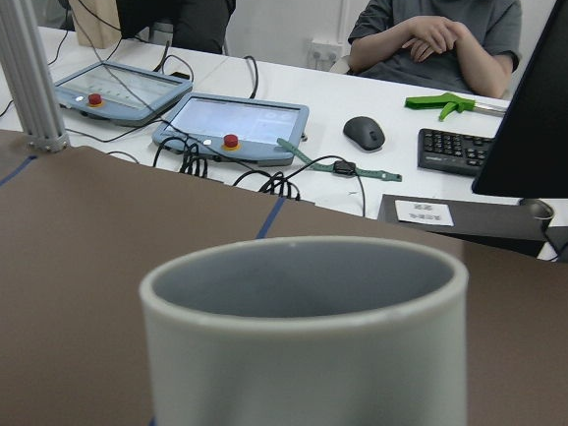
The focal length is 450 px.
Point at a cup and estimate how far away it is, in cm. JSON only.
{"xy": [312, 330], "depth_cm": 10.1}
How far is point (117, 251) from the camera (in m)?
0.572
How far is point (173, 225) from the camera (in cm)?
60.9
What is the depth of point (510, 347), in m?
0.473
